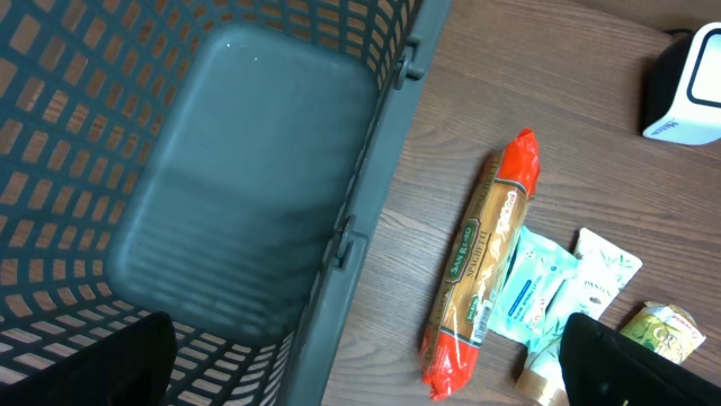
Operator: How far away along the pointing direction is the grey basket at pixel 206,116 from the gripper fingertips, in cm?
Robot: 37.4 centimeters
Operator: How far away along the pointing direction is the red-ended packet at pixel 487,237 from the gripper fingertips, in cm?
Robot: 28.0 centimeters
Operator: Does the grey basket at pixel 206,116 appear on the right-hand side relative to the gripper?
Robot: no
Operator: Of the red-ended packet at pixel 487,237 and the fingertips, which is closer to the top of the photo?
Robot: the red-ended packet at pixel 487,237
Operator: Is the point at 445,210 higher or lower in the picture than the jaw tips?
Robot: higher
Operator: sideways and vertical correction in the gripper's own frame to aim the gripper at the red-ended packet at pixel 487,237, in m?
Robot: right: 0.140 meters, down: 0.141 meters
